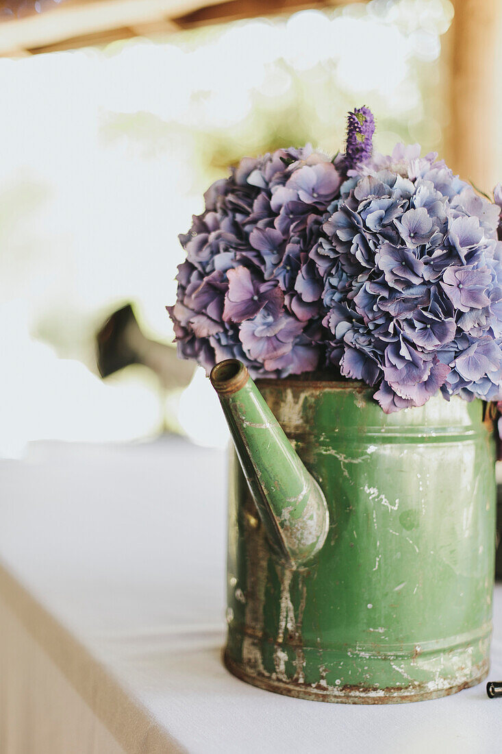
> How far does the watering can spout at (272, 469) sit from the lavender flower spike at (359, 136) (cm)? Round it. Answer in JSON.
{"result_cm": 25}
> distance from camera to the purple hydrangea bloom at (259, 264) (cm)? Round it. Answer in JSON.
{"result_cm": 82}
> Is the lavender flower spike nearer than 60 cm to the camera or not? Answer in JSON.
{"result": false}
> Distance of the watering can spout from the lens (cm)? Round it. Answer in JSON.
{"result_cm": 79}
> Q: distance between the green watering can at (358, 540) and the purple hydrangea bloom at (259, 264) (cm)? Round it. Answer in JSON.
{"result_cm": 21}
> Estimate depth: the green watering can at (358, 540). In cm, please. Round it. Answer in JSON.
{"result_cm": 82}
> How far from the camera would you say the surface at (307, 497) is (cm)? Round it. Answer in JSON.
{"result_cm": 80}
